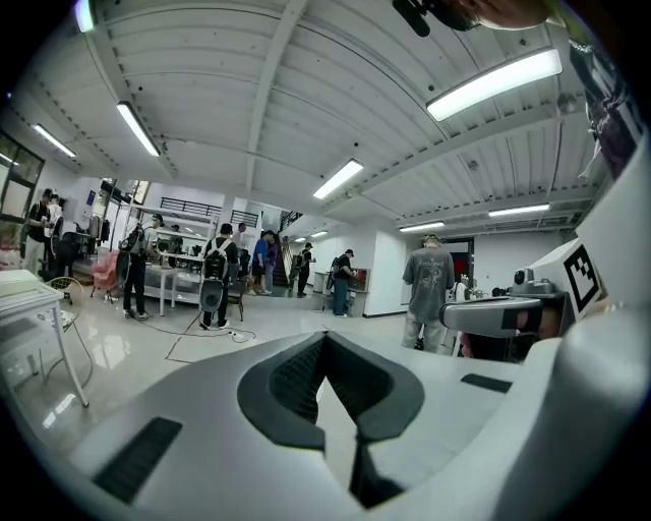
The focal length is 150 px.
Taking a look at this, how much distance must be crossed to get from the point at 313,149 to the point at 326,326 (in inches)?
125.92

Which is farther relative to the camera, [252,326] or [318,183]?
[318,183]

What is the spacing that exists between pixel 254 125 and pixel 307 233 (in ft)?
14.539

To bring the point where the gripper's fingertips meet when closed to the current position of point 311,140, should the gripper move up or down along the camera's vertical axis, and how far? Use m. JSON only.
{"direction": "up", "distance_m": 1.698}

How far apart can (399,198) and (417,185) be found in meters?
0.635

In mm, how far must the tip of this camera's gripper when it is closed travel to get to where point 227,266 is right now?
2340

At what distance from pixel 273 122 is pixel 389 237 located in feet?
12.786

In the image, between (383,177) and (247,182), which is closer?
(383,177)

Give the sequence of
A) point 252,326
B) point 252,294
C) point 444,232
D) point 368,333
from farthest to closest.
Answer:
1. point 444,232
2. point 252,294
3. point 368,333
4. point 252,326

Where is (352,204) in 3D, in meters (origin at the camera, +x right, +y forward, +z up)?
(0.776, 3.683, 1.356)

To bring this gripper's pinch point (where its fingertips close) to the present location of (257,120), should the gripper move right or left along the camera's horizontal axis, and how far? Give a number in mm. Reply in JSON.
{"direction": "left", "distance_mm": 726}

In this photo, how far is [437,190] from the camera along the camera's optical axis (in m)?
2.387

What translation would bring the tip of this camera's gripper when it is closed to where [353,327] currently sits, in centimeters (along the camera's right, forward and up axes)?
(67.8, 297.4, -144.0)

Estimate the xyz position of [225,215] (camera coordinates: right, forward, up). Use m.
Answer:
(-2.243, 3.162, 0.996)

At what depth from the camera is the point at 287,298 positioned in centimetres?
384.1

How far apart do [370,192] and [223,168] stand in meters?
3.150

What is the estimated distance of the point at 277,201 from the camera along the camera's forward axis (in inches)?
146.79

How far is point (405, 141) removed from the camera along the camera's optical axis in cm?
155.2

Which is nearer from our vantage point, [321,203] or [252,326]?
[252,326]

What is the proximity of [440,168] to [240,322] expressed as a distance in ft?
13.779

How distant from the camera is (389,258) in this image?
4195mm

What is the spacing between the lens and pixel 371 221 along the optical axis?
417.0 cm

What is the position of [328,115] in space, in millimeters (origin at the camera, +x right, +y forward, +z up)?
(76, 1390, 1651)

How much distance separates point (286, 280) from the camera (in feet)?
18.592

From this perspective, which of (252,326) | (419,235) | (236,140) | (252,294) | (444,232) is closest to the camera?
(236,140)

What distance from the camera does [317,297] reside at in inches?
165.44

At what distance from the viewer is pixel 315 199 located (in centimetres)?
383.2
